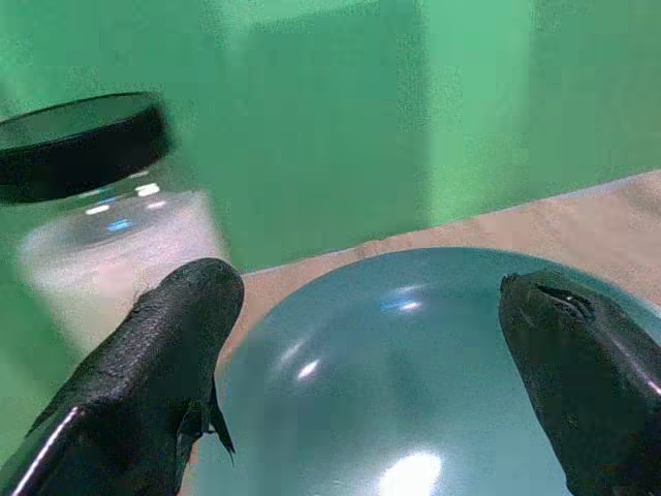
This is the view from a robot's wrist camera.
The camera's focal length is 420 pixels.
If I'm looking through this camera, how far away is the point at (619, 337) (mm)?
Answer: Roughly 68mm
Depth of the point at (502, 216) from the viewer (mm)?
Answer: Roughly 396mm
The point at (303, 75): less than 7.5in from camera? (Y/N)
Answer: N
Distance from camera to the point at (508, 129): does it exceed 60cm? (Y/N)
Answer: N
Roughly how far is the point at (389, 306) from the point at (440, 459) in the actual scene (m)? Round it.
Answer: Roughly 0.10m
